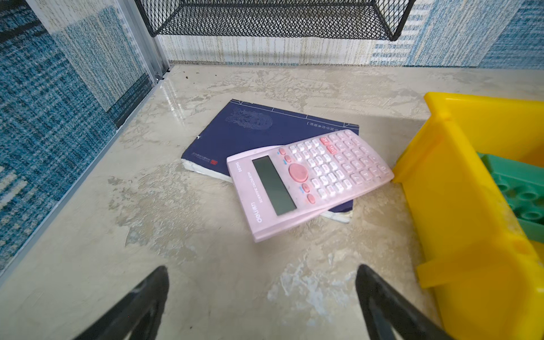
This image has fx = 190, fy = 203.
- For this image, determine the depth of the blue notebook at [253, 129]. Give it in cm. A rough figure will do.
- approximately 25 centimeters
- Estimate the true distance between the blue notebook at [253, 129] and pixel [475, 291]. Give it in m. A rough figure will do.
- approximately 0.22 meters
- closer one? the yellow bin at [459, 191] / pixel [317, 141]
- the yellow bin at [459, 191]
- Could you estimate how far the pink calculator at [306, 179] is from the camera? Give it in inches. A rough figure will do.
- approximately 7 inches
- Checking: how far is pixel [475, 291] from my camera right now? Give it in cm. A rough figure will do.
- approximately 11 centimeters
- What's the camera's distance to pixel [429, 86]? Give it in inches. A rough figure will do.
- approximately 12 inches
